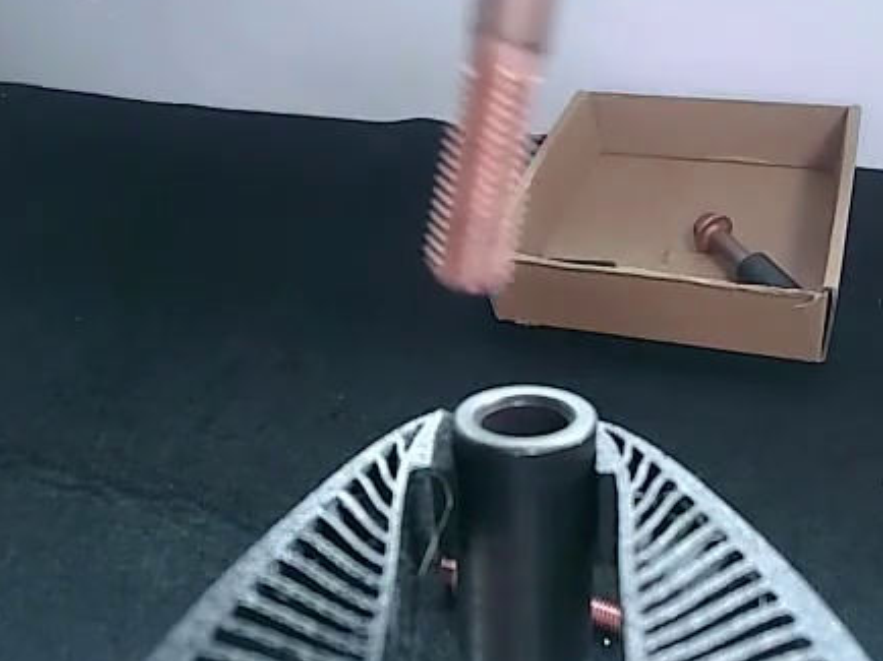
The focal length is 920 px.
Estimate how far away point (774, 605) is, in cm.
9.7
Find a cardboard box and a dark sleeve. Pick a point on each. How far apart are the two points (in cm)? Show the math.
Cardboard box: at (686, 204), depth ≈ 50.4 cm
Dark sleeve: at (525, 539), depth ≈ 12.3 cm
Gap in the image plane ≈ 11.3 cm
Depth gap = 50.4 − 12.3 = 38.1 cm
Straight-line distance = √(gap in the image plane² + depth gap²) = √(11.3² + 38.1²) = 39.7 cm
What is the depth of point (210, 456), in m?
0.429
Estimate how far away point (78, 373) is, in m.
0.493
